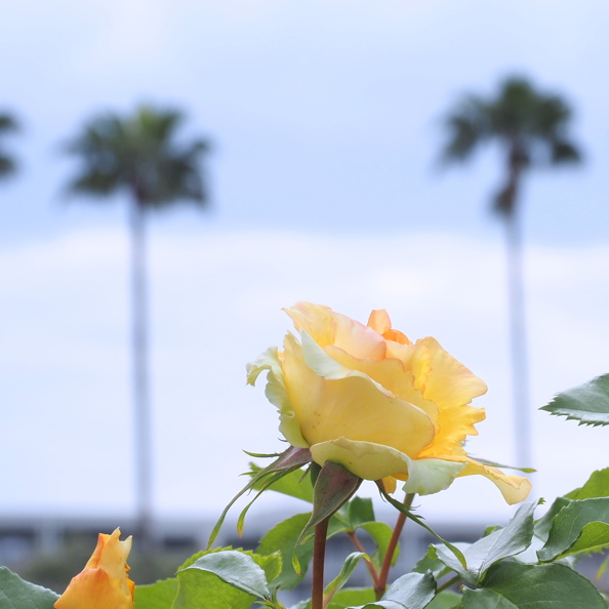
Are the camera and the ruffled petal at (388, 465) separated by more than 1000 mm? no
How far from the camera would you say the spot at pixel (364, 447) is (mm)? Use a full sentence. The spot at pixel (364, 447) is at a depth of 458 mm.
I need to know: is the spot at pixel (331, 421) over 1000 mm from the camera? no
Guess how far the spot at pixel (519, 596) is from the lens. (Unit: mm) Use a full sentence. In camera coordinates, the spot at pixel (519, 596) has a depth of 465 mm.
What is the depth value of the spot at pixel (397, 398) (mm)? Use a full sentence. Measured from the camera, the spot at pixel (397, 398) is 465 mm away.
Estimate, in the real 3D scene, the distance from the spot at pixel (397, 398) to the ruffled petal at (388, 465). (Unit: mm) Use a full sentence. The vector from the spot at pixel (397, 398) to the ruffled petal at (388, 465) has a length of 21 mm.
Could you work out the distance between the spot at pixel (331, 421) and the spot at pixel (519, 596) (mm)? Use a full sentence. A straight line from the spot at pixel (331, 421) to the spot at pixel (519, 596) would be 81 mm long.
